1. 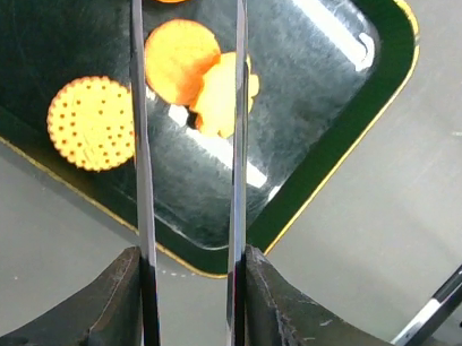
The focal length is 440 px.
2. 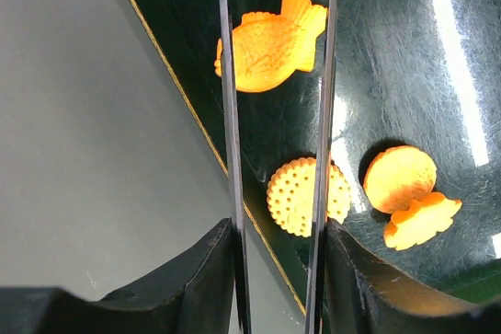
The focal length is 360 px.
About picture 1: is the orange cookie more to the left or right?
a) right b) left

b

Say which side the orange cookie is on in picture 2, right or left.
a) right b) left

a

